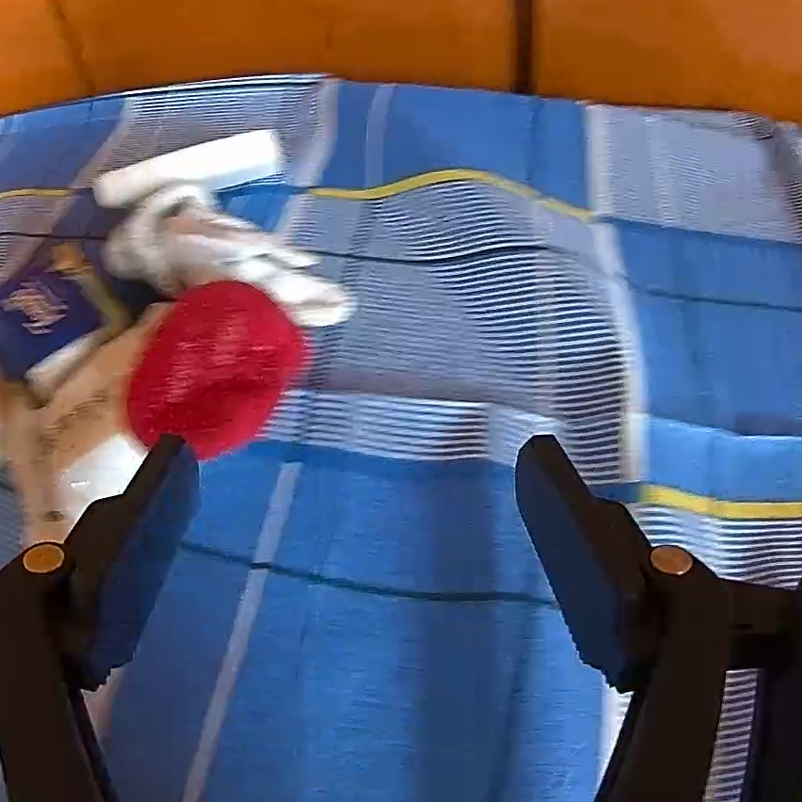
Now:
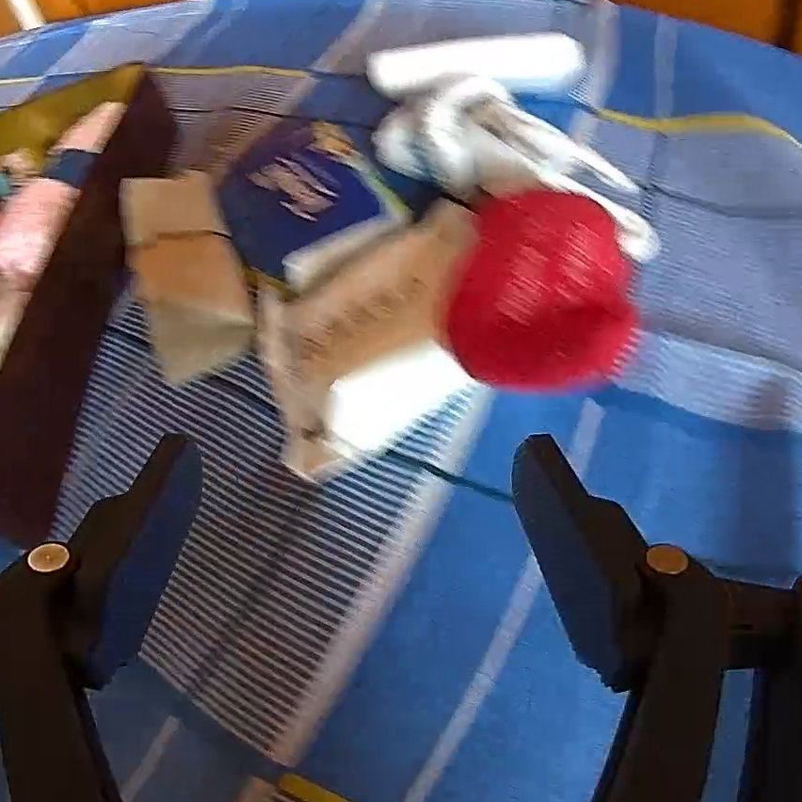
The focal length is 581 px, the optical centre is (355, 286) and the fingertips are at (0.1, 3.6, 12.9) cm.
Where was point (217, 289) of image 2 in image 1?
out of view
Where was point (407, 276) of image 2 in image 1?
[117, 374]
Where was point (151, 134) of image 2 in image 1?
out of view
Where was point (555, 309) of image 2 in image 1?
[209, 388]
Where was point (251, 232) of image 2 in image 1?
[8, 350]
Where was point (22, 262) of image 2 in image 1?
out of view
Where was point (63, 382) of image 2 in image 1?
out of view
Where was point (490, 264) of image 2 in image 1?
[158, 358]
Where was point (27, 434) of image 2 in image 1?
out of view
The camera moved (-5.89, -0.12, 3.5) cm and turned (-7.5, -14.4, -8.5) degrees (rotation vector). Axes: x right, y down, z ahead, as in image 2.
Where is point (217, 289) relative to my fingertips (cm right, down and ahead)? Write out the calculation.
In image 1: out of view, so can't triangulate
Depth by eye ~ 21.9 cm
Right of the camera = (x - centre x) * depth / focal length = (217 - 355) * 21.9 / 581 = -5.2 cm
Down from the camera = (y - centre y) * depth / focal length = (289 - 286) * 21.9 / 581 = 0.1 cm
Offset = (right, down, depth) - fingertips = (-5.2, 0.1, 21.9) - (0.1, 3.6, 12.9) = (-5.3, -3.5, 9.0) cm
Would the fingertips close on that exact spot? no
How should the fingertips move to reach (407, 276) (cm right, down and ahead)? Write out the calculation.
In image 1: (117, 374)
Lens distortion: too large to triangulate
Depth by eye ~ 20.4 cm
Right of the camera = (x - centre x) * depth / focal length = (407 - 355) * 20.4 / 581 = 1.8 cm
Down from the camera = (y - centre y) * depth / focal length = (276 - 286) * 20.4 / 581 = -0.4 cm
Offset = (right, down, depth) - fingertips = (1.8, -0.4, 20.4) - (0.1, 3.6, 12.9) = (1.7, -4.0, 7.5) cm
Would the fingertips close on that exact spot? no
